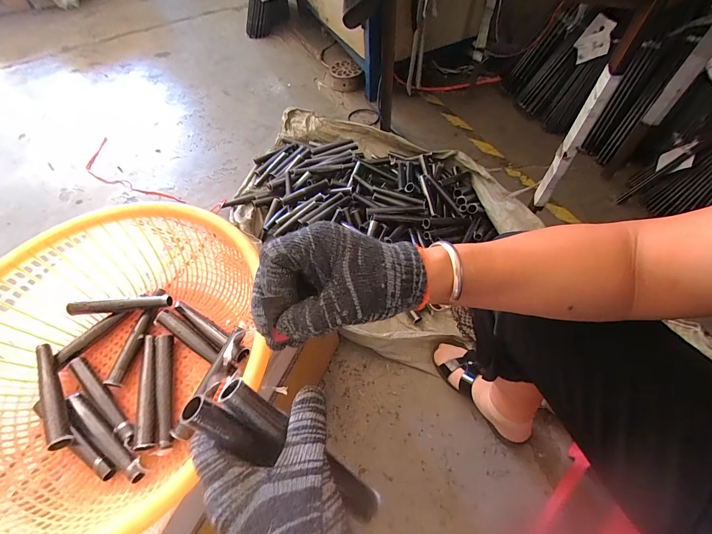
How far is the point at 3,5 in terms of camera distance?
1.775 meters

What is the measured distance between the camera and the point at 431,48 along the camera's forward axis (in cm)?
120.5

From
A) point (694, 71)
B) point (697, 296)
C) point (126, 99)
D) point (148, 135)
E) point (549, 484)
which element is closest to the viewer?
point (697, 296)

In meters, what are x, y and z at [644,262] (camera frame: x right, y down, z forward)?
(0.228, -0.004, 0.265)

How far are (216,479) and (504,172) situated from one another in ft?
3.599

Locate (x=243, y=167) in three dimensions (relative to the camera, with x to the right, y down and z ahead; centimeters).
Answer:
(-37.8, -33.5, 112.0)

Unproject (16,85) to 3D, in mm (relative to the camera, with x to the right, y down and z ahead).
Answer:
(-1463, -781, 1434)

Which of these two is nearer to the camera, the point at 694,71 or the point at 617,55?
the point at 617,55

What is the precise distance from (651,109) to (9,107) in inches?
88.29

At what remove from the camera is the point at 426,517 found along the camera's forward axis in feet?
1.987

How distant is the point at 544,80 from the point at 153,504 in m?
1.479

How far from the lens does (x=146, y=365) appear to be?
0.456 m

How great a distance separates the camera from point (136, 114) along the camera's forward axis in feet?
4.288

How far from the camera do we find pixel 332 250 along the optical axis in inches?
9.01

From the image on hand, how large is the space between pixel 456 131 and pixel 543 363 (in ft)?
3.207

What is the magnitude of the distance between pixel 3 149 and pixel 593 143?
2.039 m

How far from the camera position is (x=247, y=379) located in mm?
336

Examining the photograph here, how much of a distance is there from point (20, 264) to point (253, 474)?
18.89 inches

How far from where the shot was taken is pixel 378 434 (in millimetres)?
678

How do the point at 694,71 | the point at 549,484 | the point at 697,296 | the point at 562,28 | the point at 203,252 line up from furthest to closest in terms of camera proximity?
1. the point at 562,28
2. the point at 694,71
3. the point at 549,484
4. the point at 203,252
5. the point at 697,296

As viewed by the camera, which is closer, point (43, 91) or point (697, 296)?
point (697, 296)

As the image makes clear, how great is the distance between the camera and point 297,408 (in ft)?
0.740

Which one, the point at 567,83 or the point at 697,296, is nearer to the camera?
the point at 697,296
